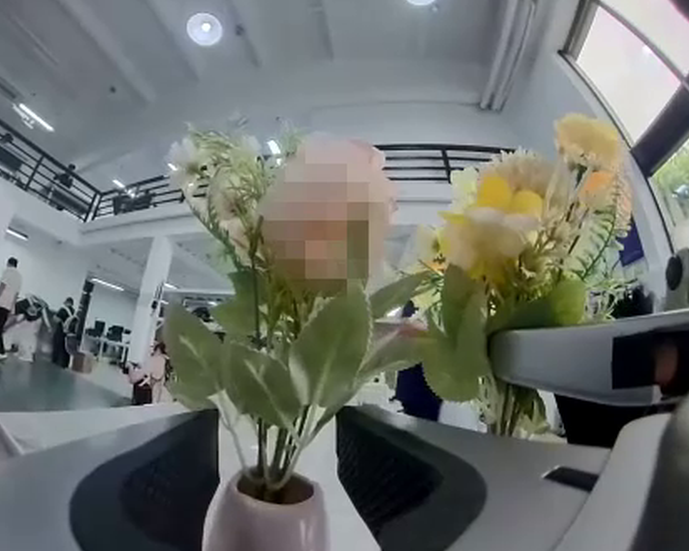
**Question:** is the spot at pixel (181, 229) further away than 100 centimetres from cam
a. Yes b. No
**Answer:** a

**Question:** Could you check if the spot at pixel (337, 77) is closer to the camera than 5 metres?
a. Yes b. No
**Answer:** a

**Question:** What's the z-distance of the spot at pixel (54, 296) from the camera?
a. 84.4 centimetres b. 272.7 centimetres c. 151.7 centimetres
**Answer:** b

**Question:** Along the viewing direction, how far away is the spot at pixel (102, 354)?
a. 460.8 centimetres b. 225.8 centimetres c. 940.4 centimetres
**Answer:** a

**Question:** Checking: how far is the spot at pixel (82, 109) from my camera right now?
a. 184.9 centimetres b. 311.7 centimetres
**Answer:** b

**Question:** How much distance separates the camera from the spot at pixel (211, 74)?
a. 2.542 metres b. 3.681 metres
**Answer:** b

